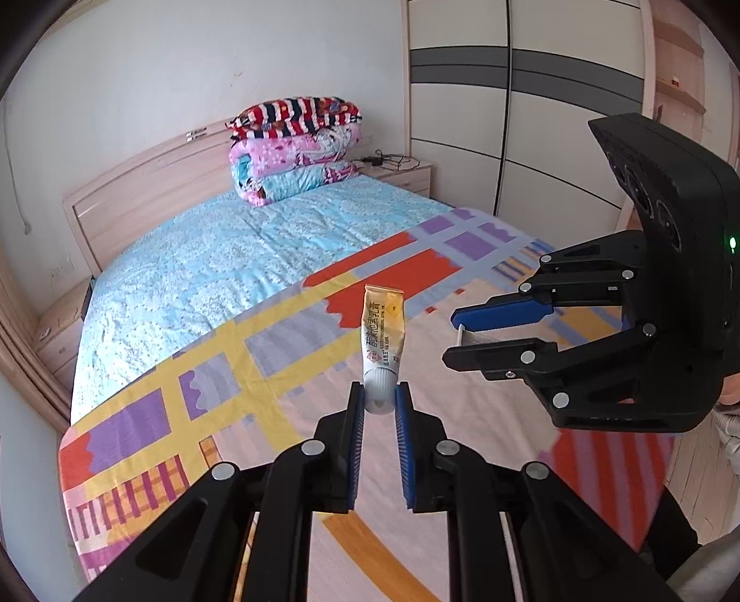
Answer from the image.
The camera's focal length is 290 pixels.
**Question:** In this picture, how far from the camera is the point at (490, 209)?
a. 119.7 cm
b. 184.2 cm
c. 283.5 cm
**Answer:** b. 184.2 cm

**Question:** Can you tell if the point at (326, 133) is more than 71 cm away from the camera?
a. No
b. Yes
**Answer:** b. Yes

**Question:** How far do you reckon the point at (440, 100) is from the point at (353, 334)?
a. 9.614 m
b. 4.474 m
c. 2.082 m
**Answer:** c. 2.082 m

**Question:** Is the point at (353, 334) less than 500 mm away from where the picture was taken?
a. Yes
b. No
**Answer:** a. Yes

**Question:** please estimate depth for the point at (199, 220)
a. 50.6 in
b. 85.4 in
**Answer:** a. 50.6 in

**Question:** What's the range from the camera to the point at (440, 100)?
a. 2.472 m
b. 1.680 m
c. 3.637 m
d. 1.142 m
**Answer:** b. 1.680 m

